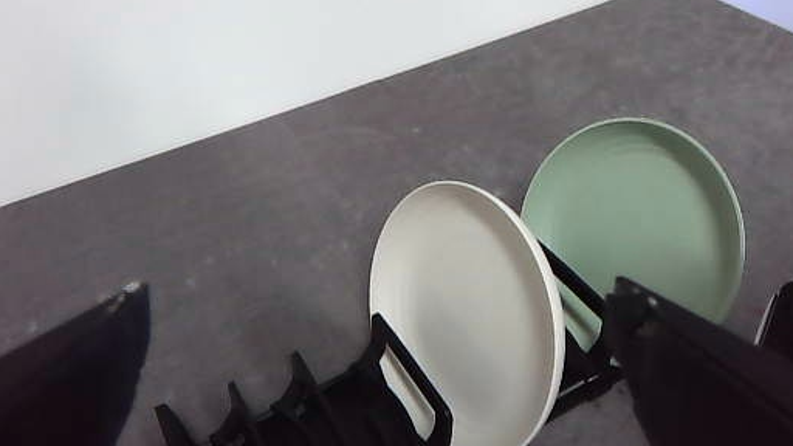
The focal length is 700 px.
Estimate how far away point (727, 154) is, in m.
0.801
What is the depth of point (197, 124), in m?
0.877
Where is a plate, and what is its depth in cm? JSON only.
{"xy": [459, 281], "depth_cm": 53.3}
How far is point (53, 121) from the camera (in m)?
0.782
